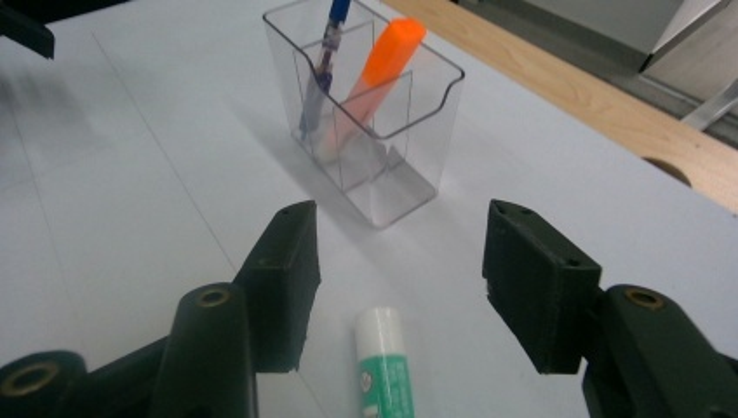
Compare the depth of pixel <547, 147> and the orange highlighter at <378, 67>; which is closer to the camera?
(1) the orange highlighter at <378, 67>
(2) pixel <547, 147>
1

What's the distance between pixel <103, 342> and the blue pen at <326, 53>?
(1) 0.339 m
(2) 0.808 m
(3) 0.523 m
(4) 0.219 m
4

Between the orange highlighter at <378, 67> and pixel <181, 220>, how far is it?
(1) 0.563 m
(2) 0.257 m
(3) 0.173 m
(4) 0.380 m
3

Pixel <181, 220> or pixel <481, 330>, farther from camera?
(1) pixel <481, 330>
(2) pixel <181, 220>
2

Range to the blue pen at <326, 53>?
(1) 0.241 m
(2) 0.370 m
(3) 0.103 m
(4) 0.158 m
1

I'd like the distance from the camera to pixel <364, 300>.
(1) 0.232 m
(2) 0.135 m
1

What distance is there between pixel <274, 117> and pixel <547, 147>?
(1) 0.232 m
(2) 0.446 m
(3) 1.652 m
(4) 0.859 m
1

Pixel <103, 342> is how far from the camera?
(1) 0.081 m
(2) 0.219 m
(3) 0.133 m
2

